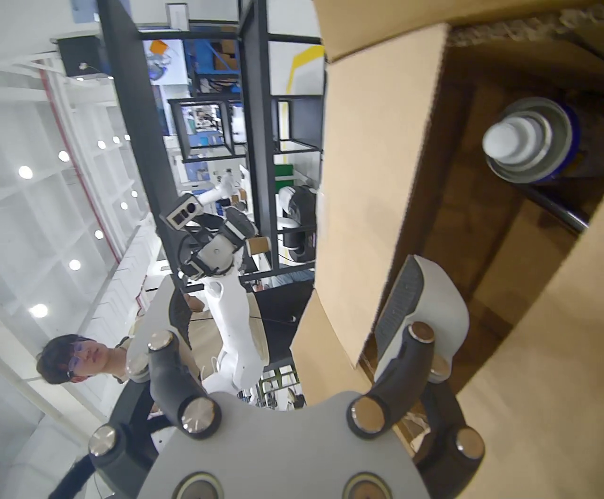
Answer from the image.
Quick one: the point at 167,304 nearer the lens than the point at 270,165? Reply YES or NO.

YES

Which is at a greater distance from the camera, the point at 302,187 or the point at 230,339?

the point at 302,187

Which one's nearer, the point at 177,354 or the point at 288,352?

the point at 177,354

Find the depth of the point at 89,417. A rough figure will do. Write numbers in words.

two hundred eighty centimetres

